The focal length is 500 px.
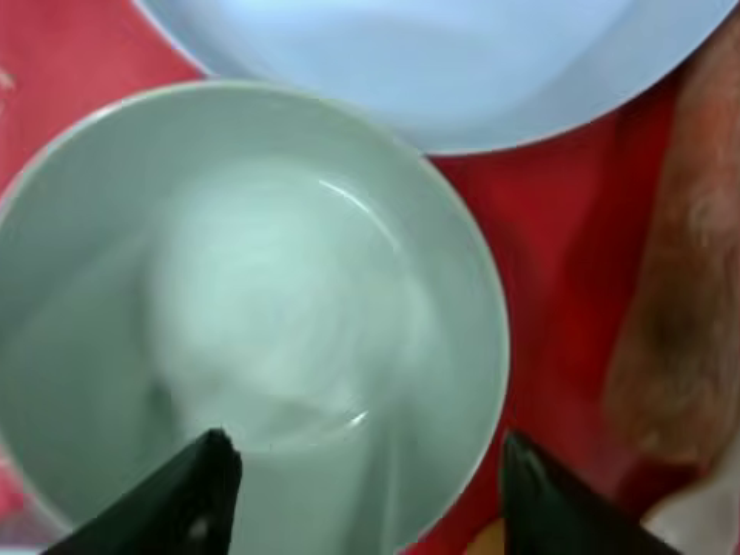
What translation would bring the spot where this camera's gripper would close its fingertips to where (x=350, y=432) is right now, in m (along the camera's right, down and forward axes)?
(-0.005, 0.015, 0.063)

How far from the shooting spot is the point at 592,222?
0.155m

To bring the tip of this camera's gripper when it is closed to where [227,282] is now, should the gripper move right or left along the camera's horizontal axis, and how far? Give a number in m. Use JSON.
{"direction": "left", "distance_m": 0.042}

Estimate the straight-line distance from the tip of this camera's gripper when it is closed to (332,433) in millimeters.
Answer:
67

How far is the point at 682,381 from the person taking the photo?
0.431 feet

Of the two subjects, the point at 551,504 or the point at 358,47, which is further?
the point at 358,47

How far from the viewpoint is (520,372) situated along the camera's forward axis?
0.533ft

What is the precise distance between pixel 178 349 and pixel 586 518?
0.409 ft

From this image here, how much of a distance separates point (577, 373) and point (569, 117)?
0.081m

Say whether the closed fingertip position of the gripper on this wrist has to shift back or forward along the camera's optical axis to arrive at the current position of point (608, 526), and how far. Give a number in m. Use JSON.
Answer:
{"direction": "back", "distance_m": 0.036}

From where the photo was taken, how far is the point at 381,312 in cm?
15.2

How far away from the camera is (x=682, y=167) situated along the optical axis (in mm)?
136

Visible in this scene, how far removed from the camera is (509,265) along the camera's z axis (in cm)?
15.7

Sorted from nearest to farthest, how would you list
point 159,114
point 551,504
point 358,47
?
point 551,504
point 159,114
point 358,47

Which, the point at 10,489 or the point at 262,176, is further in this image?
the point at 10,489

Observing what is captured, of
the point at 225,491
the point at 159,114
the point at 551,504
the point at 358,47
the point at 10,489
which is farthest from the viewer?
the point at 10,489

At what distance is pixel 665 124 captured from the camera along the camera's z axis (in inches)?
5.89

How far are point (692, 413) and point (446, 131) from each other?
0.100m

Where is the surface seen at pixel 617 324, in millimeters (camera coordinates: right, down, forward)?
(79, 15, 160)

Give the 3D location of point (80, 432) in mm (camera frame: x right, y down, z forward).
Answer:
(-75, 40, 128)

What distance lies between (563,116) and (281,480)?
5.31 inches

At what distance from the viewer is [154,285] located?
0.478 feet

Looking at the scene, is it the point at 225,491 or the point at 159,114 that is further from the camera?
the point at 159,114

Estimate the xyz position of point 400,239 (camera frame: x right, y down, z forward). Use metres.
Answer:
(0.008, -0.011, 0.142)

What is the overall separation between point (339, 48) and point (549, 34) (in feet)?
0.194

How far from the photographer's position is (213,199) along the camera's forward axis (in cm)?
14.3

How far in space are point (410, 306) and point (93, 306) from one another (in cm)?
8.7
